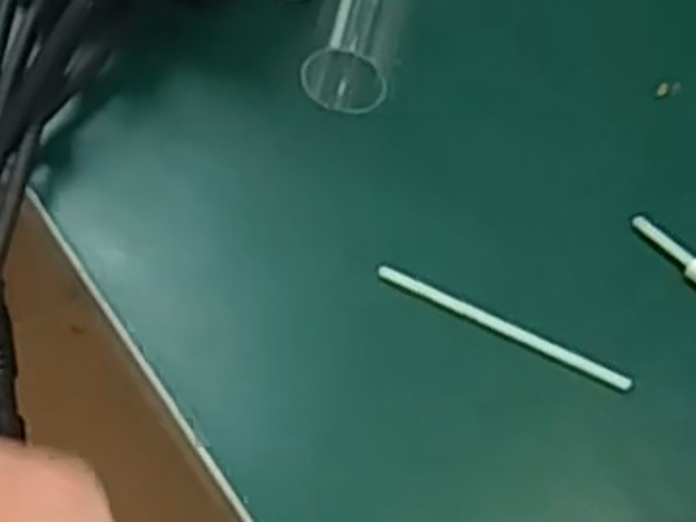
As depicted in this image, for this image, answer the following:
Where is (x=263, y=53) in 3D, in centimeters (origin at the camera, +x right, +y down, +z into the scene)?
(-2.2, -5.5, 30.4)

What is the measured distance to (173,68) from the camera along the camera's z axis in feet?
0.993

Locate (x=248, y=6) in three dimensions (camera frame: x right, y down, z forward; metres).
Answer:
(-0.027, -0.069, 0.313)

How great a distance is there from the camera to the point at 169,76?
0.301 metres

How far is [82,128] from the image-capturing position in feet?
0.928

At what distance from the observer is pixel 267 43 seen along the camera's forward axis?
12.04 inches

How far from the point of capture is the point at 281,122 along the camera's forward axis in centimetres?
29.8

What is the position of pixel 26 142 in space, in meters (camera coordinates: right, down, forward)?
(-0.078, -0.028, 0.273)

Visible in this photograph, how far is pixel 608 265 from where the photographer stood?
0.862 ft

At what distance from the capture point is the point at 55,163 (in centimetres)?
28.1

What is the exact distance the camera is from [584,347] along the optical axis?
9.63 inches

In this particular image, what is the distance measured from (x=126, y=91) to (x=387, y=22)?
0.235ft

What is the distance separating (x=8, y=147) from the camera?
27.2cm
